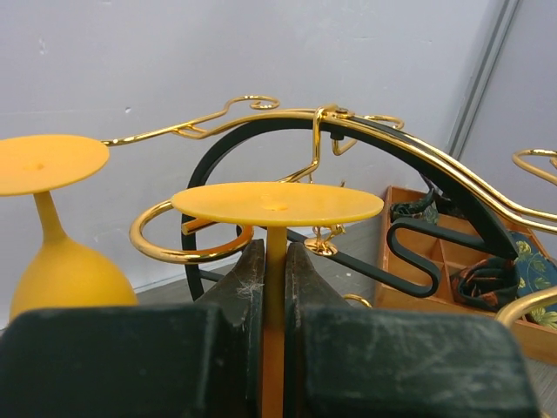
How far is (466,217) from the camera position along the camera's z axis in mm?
165

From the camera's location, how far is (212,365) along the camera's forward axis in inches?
1.37

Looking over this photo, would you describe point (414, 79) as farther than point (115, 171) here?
Yes

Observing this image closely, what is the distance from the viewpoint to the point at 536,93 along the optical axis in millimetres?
654

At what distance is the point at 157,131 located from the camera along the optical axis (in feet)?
1.28

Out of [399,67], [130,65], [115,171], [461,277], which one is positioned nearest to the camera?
[130,65]

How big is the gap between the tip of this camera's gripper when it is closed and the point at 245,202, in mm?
38

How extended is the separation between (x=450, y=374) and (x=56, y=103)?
39.7 cm

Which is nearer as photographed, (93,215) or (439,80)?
(93,215)

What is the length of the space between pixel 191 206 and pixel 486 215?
5.36 inches

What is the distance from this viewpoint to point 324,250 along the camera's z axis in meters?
0.23

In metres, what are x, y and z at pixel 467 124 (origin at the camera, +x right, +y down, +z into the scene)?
(0.425, -0.190, 0.759)

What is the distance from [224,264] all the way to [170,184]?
0.505ft

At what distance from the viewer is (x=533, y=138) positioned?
673 millimetres

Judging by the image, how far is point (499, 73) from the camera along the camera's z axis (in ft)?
2.29

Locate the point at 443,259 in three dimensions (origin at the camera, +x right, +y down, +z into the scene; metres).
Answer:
(0.252, 0.076, 0.517)

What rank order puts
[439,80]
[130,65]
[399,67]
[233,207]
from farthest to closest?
[439,80], [399,67], [130,65], [233,207]

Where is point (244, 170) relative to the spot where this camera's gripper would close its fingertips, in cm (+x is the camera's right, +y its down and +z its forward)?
(-4.7, -7.4, 34.5)

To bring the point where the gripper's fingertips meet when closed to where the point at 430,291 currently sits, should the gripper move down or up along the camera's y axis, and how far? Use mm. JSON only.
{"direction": "down", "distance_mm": 33}

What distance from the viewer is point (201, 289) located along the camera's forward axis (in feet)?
1.00

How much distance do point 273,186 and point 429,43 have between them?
60.1cm

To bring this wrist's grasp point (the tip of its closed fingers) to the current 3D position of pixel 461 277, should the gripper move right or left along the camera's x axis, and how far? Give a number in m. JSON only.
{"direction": "right", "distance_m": 0.237}

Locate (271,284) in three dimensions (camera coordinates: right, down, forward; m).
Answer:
(-0.002, 0.024, 0.109)

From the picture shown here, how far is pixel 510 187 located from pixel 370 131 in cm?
70.6

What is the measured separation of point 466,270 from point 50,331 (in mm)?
496

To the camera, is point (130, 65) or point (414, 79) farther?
point (414, 79)

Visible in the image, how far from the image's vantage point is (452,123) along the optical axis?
2.506ft
